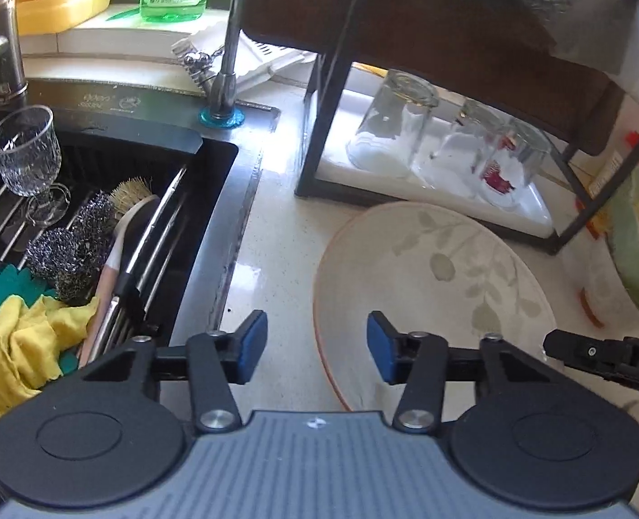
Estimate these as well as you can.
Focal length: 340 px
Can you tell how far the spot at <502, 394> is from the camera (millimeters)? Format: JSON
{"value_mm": 64}
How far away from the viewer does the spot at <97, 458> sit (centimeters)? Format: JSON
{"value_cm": 4.3}
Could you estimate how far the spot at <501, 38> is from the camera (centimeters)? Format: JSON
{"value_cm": 20.8}
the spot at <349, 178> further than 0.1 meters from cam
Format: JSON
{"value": true}
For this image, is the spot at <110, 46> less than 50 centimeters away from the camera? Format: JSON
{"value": true}
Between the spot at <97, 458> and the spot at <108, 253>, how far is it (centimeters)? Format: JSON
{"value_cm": 24.4}
